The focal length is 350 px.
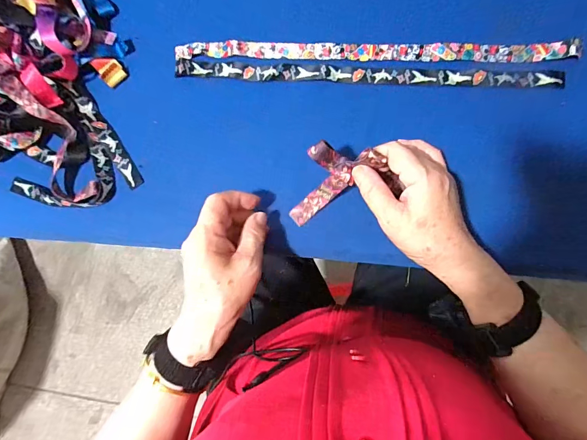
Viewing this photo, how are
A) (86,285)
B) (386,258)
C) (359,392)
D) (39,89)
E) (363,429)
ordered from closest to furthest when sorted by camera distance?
(363,429), (359,392), (386,258), (39,89), (86,285)

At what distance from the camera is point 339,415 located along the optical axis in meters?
0.21

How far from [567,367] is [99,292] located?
4.374 ft

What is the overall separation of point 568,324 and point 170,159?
1.16m

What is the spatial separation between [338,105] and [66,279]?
4.136ft

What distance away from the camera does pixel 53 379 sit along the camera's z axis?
125.7 centimetres

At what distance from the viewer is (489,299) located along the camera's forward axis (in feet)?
0.96

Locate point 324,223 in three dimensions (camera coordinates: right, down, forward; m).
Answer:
(0.035, 0.004, 0.383)

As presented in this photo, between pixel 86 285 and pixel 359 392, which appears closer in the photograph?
pixel 359 392

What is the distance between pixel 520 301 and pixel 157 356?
331 millimetres

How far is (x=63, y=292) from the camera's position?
4.159 feet

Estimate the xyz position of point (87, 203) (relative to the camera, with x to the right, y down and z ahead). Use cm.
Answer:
(-24.1, -1.9, 42.8)

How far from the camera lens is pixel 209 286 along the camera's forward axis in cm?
31.3

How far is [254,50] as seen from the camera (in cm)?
41.3

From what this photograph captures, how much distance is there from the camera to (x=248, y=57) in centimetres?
41.5

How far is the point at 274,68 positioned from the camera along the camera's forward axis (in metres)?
0.40

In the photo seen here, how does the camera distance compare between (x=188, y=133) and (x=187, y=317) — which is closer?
(x=187, y=317)

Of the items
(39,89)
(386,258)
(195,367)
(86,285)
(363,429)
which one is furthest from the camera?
(86,285)

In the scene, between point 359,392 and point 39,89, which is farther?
point 39,89

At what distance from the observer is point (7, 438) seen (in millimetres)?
1247

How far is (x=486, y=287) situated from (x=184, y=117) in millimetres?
377

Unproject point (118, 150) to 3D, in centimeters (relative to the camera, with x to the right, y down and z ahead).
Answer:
(-20.9, -8.5, 43.5)

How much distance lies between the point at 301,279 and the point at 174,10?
436mm
